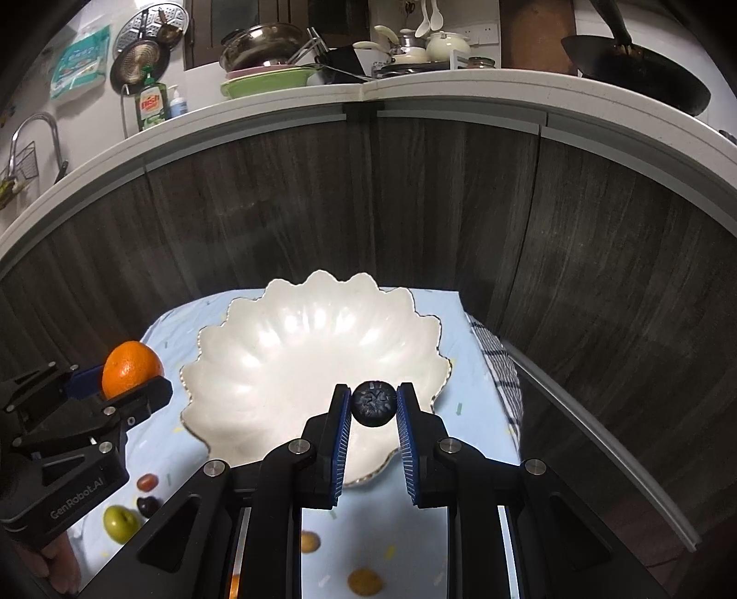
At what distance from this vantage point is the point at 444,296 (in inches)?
16.82

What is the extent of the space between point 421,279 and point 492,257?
0.20 m

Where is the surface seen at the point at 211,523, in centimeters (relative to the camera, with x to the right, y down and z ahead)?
(-3.8, 4.9, 4.6)

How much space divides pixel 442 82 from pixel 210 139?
388 mm

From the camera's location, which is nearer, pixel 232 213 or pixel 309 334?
pixel 309 334

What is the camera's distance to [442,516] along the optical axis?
20.3 cm

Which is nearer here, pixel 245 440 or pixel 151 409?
pixel 151 409

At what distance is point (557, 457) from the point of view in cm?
37.5

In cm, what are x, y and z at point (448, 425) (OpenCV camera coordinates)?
(8.0, 11.4, 27.5)

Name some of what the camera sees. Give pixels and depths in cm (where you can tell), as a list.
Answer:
- red date [148,482]
- small dark blueberry [374,402]: 11.5 cm
- green fruit [121,521]
- dark plum [149,505]

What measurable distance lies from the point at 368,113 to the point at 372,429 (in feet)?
1.89

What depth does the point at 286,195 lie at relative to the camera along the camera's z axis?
20.05 inches

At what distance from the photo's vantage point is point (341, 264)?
67.8cm

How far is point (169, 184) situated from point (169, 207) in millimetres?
44

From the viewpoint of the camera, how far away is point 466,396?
29.8 centimetres

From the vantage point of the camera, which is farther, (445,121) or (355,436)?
(445,121)

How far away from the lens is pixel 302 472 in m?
0.07

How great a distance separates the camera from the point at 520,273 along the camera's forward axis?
348mm
